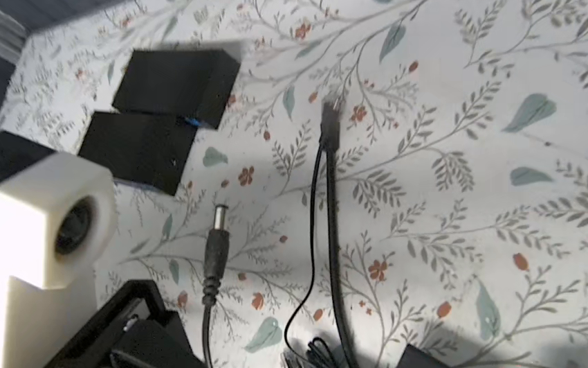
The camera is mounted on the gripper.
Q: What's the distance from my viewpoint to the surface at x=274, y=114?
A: approx. 16 inches
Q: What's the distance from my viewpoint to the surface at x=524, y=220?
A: approx. 11 inches
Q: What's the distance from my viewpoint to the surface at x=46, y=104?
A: approx. 25 inches
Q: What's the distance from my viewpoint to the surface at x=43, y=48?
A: approx. 27 inches
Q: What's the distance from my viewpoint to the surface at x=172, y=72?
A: approx. 18 inches
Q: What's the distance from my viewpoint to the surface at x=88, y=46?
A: approx. 24 inches
